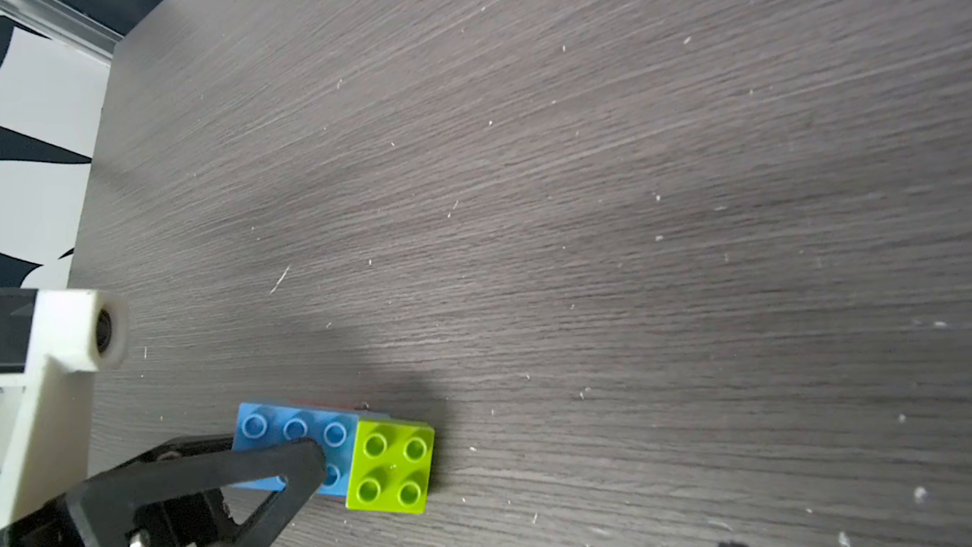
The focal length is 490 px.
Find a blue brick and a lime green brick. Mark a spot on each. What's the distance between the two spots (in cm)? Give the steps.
Blue brick: at (292, 431), depth ≈ 20.2 cm
Lime green brick: at (391, 468), depth ≈ 19.8 cm
Difference in the image plane ≈ 4.3 cm
Depth difference = 20.2 - 19.8 = 0.4 cm
Straight-line distance = √(difference in the image plane² + depth difference²) = √(4.3² + 0.4²) = 4.3 cm
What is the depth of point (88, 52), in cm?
65.2
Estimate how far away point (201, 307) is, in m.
0.39
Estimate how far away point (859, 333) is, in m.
0.14
